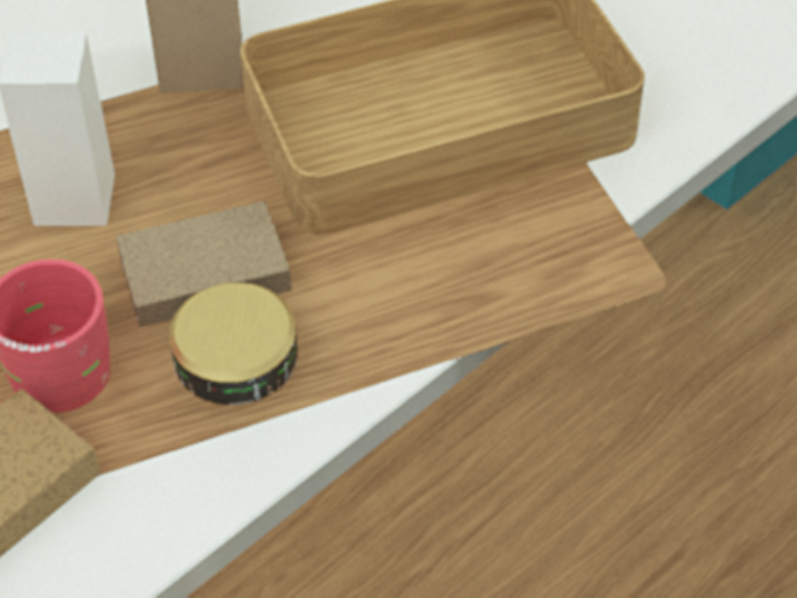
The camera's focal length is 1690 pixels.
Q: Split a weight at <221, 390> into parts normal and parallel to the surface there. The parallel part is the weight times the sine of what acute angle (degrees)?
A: 90
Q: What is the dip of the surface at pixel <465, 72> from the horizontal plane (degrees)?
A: 0
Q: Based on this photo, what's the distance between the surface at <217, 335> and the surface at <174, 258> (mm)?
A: 87
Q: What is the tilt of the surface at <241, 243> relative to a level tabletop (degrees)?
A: 0
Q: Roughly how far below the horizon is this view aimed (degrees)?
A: 50
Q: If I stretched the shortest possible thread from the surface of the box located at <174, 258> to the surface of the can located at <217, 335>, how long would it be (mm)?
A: 4
